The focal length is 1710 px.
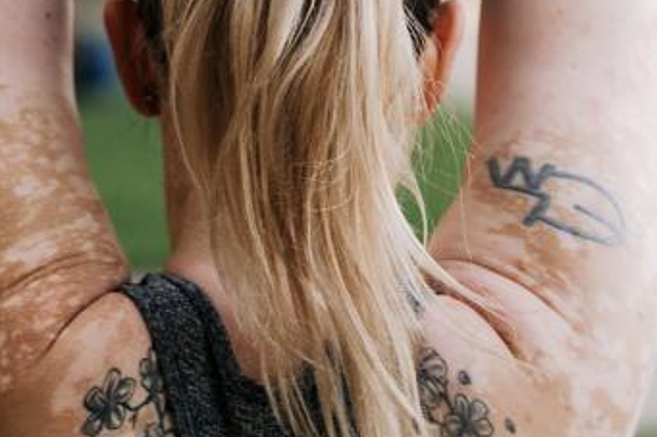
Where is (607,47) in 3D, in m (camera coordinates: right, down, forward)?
(0.23, -0.14, 1.41)

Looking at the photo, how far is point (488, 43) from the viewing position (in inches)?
56.4

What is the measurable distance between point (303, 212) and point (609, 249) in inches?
10.0

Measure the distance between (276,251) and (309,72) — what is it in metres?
0.14

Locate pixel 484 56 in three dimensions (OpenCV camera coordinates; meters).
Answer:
(0.13, -0.14, 1.44)

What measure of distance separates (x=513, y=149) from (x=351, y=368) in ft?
0.77

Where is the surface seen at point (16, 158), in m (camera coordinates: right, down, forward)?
(-0.24, -0.05, 1.31)

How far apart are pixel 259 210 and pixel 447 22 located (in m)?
0.34

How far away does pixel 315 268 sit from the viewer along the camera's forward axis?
1290 mm

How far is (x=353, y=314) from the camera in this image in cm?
128

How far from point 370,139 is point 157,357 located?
0.23 meters

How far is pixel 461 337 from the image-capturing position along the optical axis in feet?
4.31

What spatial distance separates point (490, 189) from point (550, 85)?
0.32 feet

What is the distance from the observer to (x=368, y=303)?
1.29m

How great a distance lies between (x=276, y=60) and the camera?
4.13ft

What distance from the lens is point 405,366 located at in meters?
1.29

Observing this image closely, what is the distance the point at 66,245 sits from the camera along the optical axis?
1.30m

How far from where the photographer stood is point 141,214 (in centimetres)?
942
